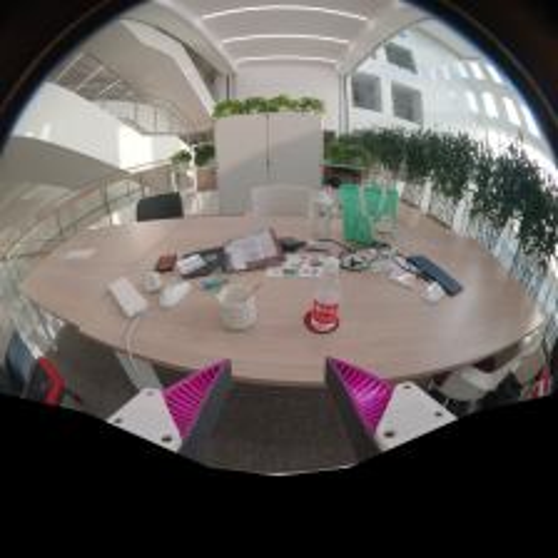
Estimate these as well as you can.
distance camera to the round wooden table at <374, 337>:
46.9 cm
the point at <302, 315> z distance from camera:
54.3 cm
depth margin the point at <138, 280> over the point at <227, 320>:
18.6 cm
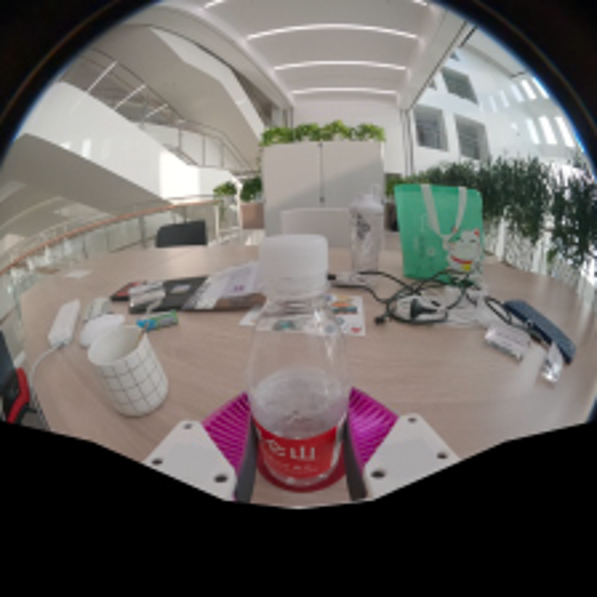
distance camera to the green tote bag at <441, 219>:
47.5 cm
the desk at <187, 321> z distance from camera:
38.6 cm
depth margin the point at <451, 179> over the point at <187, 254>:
212.2 cm
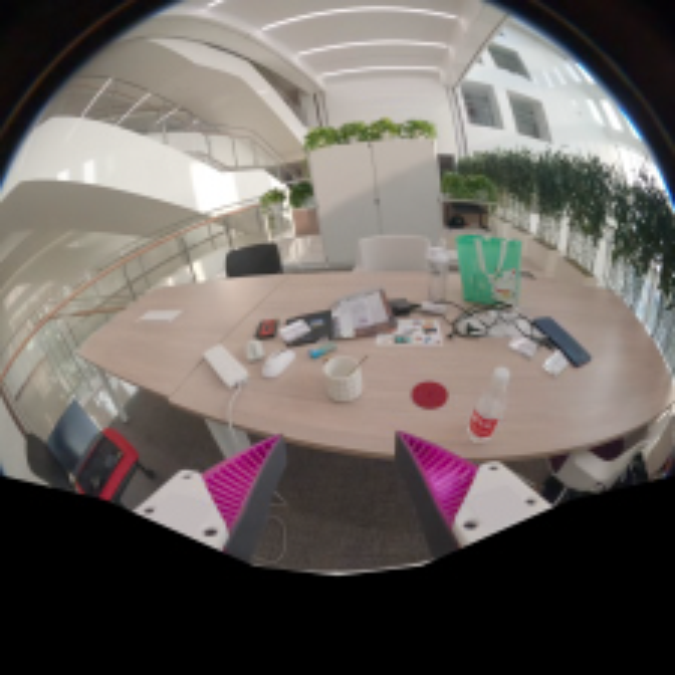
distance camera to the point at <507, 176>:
309.4 cm
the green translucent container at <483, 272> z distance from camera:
84.5 cm
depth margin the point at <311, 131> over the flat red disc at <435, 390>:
191.3 cm
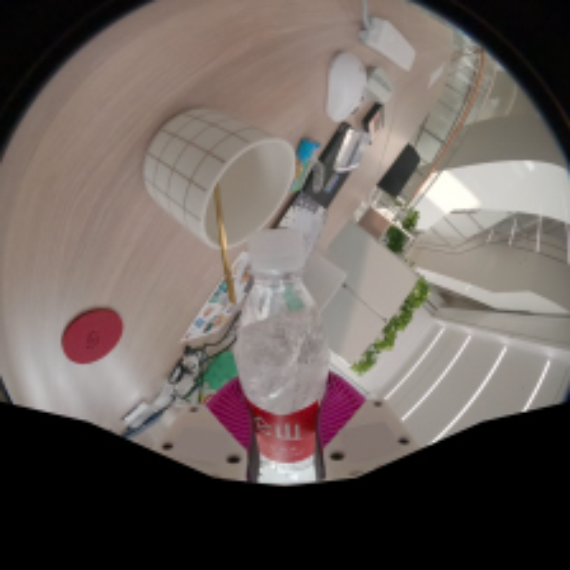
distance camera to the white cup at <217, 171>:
9.3 cm
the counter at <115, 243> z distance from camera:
13.5 cm
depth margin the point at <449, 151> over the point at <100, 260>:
222.1 cm
